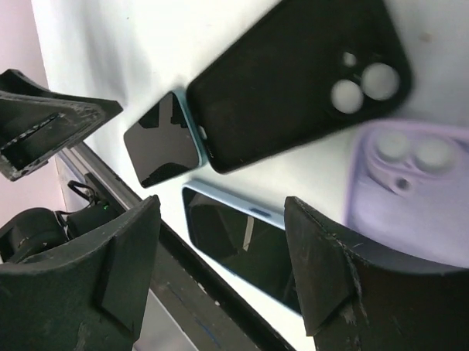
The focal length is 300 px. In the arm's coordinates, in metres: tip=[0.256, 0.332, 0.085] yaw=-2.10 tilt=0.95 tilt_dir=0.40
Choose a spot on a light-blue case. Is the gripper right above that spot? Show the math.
Light-blue case: at (244, 247)
Going straight down, the gripper lands at: (303, 167)
Error right in the picture ≈ -0.041 m
Error up in the picture ≈ -0.078 m
Picture right, in the arm's axes = (cos(yaw), sin(yaw)) = (cos(-2.10), sin(-2.10)) = (-0.505, -0.863)
Picture up, in the arm's axes = (-sin(yaw), cos(yaw)) = (0.863, -0.505)
Move = error right × picture right + error up × picture up = -0.041 × (-0.505, -0.863) + (-0.078) × (0.863, -0.505) = (-0.047, 0.075) m
Target = tip + move = (0.256, 0.332) + (-0.047, 0.075) = (0.209, 0.407) m
Distance to move = √((-0.047)² + 0.075²) = 0.089 m
Lined up (within 0.02 m)? 0.089 ≥ 0.02, so no
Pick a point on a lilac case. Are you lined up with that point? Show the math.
Lilac case: at (415, 189)
Going straight down, the gripper lands at: (303, 167)
Error right in the picture ≈ 0.063 m
Error up in the picture ≈ 0.007 m (measured in the arm's xy plane; from this camera angle, the point appears below the landing spot)
Picture right, in the arm's axes = (cos(yaw), sin(yaw)) = (cos(-2.10), sin(-2.10)) = (-0.505, -0.863)
Picture up, in the arm's axes = (-sin(yaw), cos(yaw)) = (0.863, -0.505)
Move = error right × picture right + error up × picture up = 0.063 × (-0.505, -0.863) + 0.007 × (0.863, -0.505) = (-0.026, -0.058) m
Target = tip + move = (0.256, 0.332) + (-0.026, -0.058) = (0.230, 0.274) m
Distance to move = √((-0.026)² + (-0.058)²) = 0.064 m
Lined up (within 0.02 m)? 0.064 ≥ 0.02, so no
